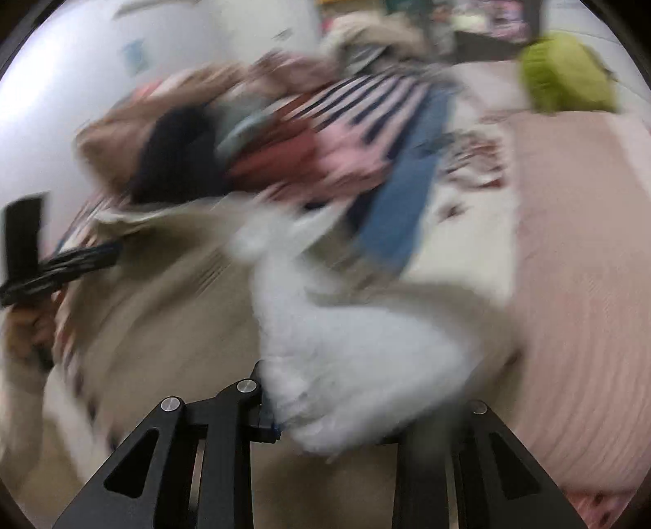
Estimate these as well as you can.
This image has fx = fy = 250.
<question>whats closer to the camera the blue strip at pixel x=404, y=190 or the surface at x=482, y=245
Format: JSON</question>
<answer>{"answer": "surface at x=482, y=245"}</answer>
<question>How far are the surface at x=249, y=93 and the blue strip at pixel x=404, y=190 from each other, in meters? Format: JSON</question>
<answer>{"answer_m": 0.815}</answer>
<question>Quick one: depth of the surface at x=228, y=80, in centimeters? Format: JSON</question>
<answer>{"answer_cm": 76.0}</answer>
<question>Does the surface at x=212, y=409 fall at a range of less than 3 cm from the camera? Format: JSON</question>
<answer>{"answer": false}</answer>
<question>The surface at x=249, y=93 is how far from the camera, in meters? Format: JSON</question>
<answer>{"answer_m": 0.769}</answer>
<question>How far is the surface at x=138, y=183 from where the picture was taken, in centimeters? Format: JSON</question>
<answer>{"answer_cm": 27.6}</answer>
